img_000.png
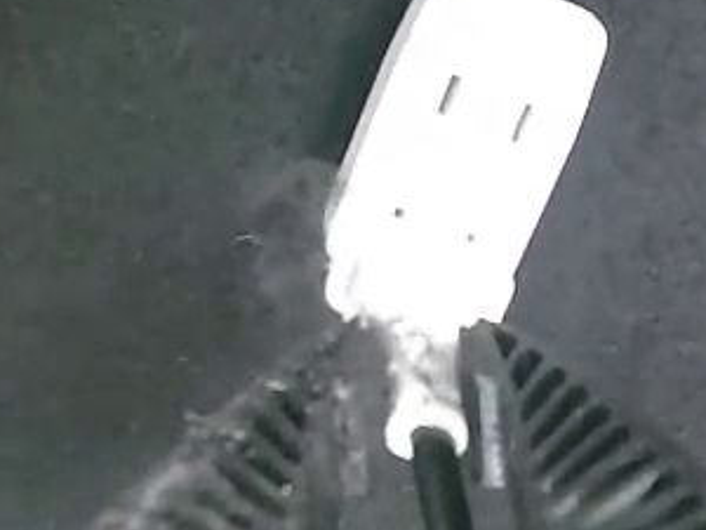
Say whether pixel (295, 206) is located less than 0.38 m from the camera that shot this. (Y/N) Y
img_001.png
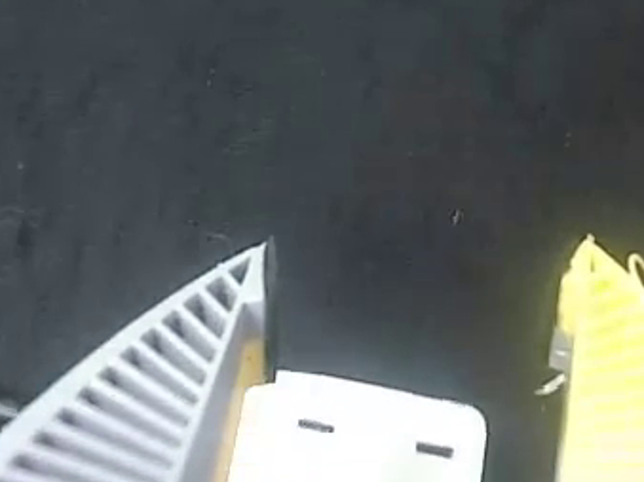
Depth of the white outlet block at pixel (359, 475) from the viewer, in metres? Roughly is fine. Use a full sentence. The camera is separated from the white outlet block at pixel (359, 475) by 0.16 m.
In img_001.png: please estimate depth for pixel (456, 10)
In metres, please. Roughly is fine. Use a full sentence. The camera sees pixel (456, 10) at a depth of 0.21 m.
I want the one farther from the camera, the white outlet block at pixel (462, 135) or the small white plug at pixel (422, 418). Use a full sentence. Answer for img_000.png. Out of the white outlet block at pixel (462, 135) and the small white plug at pixel (422, 418), the one further from the camera is the white outlet block.
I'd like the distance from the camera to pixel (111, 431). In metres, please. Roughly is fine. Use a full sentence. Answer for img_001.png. Measured from the camera, pixel (111, 431) is 0.09 m away.
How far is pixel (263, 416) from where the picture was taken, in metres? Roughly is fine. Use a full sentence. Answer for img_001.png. Pixel (263, 416) lies at roughly 0.16 m from the camera.
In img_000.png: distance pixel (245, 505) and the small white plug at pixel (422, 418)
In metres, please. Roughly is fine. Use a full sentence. A string stretched from pixel (245, 505) to the small white plug at pixel (422, 418) would measure 0.03 m.
